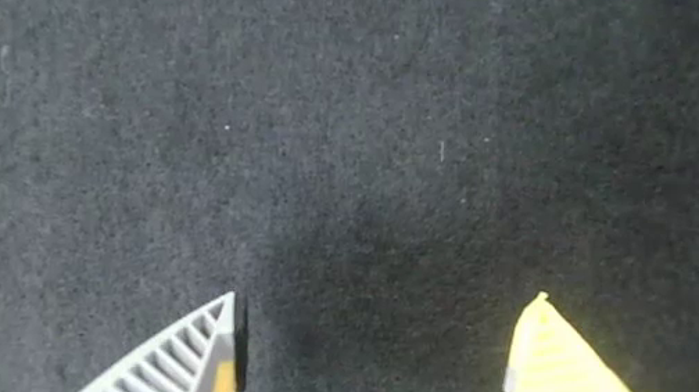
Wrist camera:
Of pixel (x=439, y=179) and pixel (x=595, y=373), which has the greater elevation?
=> Pixel (x=595, y=373) is higher.
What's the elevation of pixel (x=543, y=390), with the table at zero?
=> Its height is 43 millimeters.
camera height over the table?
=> It's 136 millimeters up.
